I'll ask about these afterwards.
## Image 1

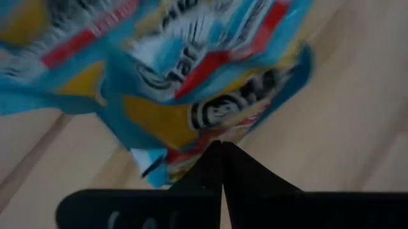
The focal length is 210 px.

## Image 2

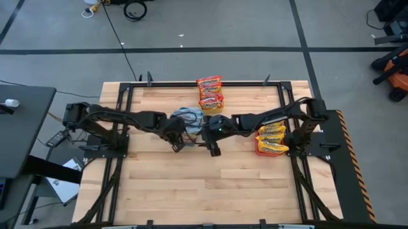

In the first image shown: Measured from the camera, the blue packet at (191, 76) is 5.9 in away.
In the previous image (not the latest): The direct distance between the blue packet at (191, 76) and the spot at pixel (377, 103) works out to 8.0 in.
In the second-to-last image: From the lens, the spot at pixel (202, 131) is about 5.9 in away.
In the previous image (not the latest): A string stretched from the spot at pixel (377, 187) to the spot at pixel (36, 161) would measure 13.0 in.
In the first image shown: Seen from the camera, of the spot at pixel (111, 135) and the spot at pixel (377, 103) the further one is the spot at pixel (377, 103).
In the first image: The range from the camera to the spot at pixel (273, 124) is 7.7 in.
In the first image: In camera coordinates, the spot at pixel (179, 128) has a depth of 5.9 in.
